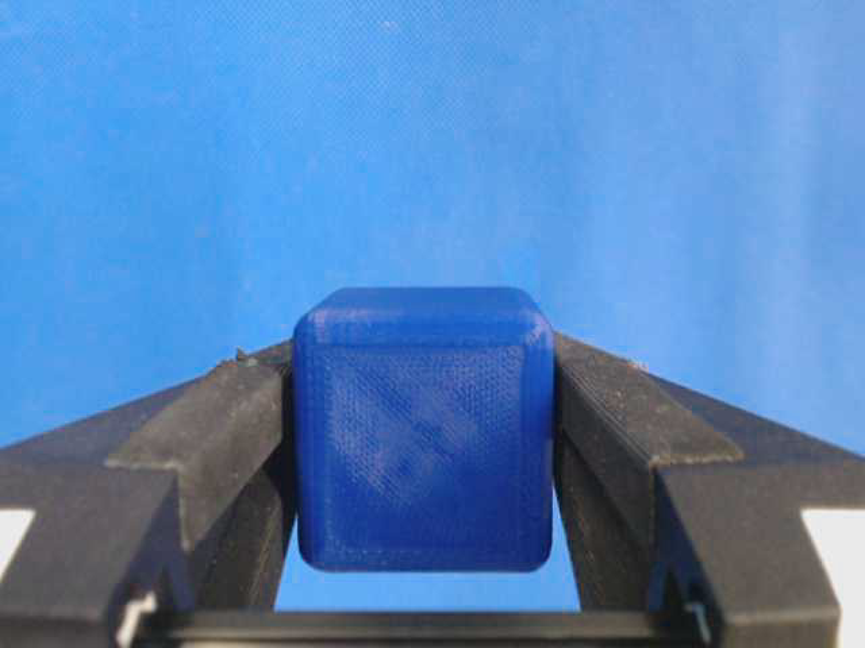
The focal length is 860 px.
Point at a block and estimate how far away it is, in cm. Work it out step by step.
Pixel: (423, 429)
Edge pixels: (295, 429), (550, 429)
Size in pixels = 550 − 295 = 255 px
Real size ≈ 3.7 cm
Distance = focal length × real size ÷ size in pixels = 860 × 3.7 ÷ 255 = 12.5 cm
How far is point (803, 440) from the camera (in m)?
0.097
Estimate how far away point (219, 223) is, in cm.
25.9
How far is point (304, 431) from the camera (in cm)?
12.4
